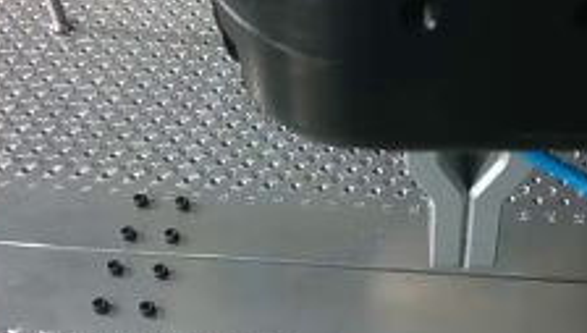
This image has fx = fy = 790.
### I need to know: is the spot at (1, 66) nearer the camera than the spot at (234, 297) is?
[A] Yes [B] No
[B]

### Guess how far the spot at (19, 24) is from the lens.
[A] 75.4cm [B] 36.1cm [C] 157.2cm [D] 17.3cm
[A]

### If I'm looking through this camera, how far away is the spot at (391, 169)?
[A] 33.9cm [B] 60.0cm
[B]

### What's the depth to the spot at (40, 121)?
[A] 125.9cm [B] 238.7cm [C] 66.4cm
[C]

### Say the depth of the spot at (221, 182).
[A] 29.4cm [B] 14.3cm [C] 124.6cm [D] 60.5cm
[D]

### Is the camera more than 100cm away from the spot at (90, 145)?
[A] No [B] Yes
[A]

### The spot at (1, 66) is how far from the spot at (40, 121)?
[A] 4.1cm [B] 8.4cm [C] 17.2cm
[B]

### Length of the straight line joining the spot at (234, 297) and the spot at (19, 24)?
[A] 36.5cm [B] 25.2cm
[A]

